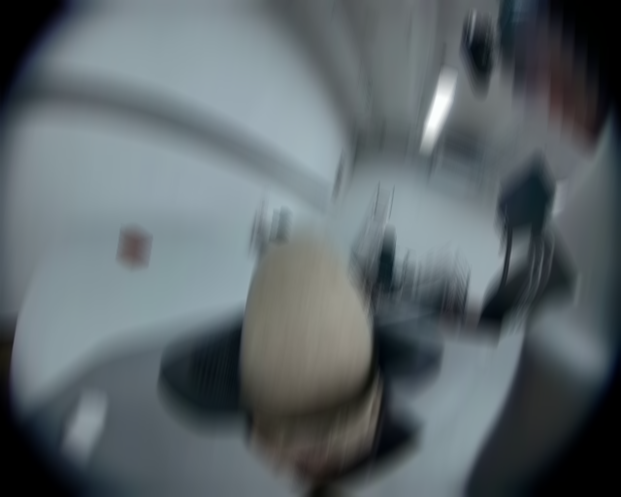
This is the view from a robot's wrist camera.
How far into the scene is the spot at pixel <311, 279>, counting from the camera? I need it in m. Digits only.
0.07
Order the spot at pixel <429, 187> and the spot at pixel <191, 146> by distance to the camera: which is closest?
spot at pixel <191, 146>
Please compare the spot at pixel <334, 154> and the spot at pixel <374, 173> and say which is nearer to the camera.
spot at pixel <334, 154>
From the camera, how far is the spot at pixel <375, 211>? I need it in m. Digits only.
2.83
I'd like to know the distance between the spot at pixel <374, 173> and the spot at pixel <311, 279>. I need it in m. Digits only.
3.49
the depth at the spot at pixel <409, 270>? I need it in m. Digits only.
2.56
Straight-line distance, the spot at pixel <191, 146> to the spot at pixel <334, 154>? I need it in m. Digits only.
2.00
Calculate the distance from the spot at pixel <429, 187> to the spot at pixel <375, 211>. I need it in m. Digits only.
1.26
